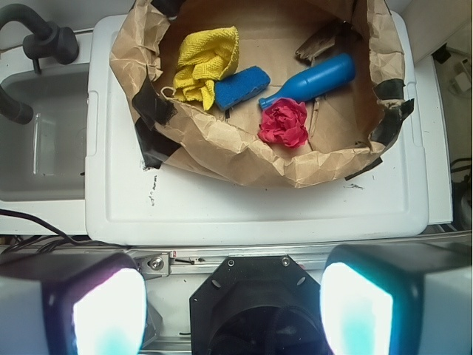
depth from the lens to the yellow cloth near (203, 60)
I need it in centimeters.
25.2 cm
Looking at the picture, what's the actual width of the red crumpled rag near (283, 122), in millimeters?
48 mm
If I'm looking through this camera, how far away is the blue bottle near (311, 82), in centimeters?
26.3 cm
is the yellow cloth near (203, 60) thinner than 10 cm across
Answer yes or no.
yes
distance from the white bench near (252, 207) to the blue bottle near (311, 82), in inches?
6.0 in
